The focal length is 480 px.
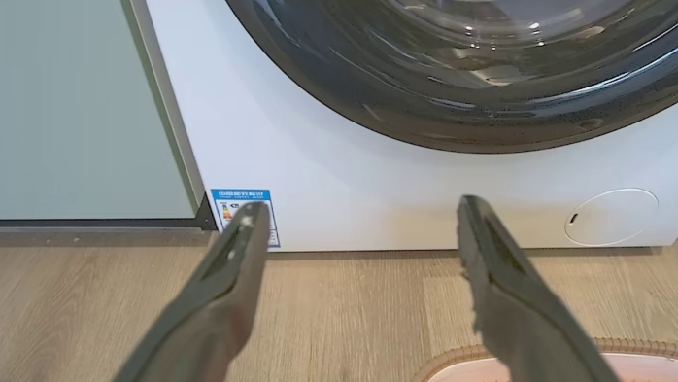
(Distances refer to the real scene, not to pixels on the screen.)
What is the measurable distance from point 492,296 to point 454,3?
0.365 metres

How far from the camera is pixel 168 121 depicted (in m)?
0.493

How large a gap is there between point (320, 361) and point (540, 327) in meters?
0.525

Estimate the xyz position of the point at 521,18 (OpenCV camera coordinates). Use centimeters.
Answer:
(15.7, -14.8, 39.0)

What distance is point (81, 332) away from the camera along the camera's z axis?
611 millimetres

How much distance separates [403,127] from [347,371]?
29.2 centimetres

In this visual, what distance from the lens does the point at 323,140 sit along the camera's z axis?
1.611ft

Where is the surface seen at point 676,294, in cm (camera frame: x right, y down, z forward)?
(44.3, 13.7, 59.7)

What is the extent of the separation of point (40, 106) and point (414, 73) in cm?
36.9

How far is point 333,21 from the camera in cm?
38.2

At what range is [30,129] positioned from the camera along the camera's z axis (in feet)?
1.669

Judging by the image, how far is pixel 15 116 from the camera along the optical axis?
0.495m

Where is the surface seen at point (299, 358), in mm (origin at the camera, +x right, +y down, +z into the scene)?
(-44, 192, 570)

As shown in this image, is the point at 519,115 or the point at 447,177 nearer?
the point at 519,115

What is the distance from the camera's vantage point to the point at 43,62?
17.53 inches

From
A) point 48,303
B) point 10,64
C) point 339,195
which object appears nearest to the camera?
point 10,64

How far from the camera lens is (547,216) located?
57.1 centimetres

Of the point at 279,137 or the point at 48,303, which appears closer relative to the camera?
the point at 279,137

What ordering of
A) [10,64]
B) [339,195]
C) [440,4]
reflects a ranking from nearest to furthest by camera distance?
[440,4]
[10,64]
[339,195]

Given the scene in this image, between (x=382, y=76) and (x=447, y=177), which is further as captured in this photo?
(x=447, y=177)

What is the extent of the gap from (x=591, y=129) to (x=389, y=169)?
207 millimetres

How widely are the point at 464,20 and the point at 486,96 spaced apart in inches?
2.74

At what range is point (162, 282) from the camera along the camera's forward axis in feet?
2.145
